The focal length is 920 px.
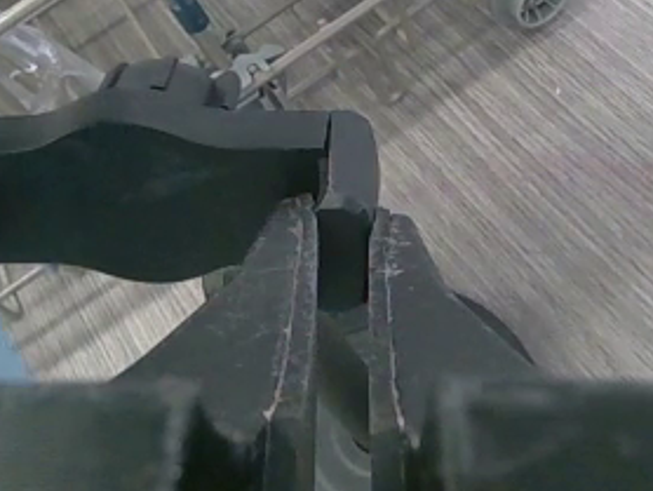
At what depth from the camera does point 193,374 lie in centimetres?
8.4

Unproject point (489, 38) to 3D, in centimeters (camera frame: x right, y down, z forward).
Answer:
(7.2, -9.1, 39.5)

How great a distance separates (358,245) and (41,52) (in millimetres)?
242

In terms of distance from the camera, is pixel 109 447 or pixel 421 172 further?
pixel 421 172

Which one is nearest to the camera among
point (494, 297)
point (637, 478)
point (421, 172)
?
point (637, 478)

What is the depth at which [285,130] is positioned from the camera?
0.146 m

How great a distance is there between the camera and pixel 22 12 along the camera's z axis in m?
0.256

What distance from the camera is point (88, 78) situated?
372 millimetres

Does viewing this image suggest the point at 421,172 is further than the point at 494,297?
Yes

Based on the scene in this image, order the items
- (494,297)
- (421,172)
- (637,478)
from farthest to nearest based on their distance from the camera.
(421,172) → (494,297) → (637,478)

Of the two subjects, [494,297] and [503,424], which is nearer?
[503,424]

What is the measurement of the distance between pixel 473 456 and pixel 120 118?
0.372ft

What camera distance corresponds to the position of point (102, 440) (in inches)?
1.54

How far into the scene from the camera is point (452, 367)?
86 millimetres

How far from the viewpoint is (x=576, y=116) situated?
36.7 cm

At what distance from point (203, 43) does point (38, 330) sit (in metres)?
0.145

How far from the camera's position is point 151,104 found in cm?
14.8

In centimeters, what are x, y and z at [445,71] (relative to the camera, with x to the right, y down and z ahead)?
(5.2, -7.6, 39.4)

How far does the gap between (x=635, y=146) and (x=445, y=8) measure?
0.111 meters

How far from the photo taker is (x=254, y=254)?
0.395 ft

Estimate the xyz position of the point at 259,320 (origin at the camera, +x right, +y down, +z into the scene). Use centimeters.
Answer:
(-0.7, 0.8, 9.8)

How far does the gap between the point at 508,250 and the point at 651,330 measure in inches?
2.35
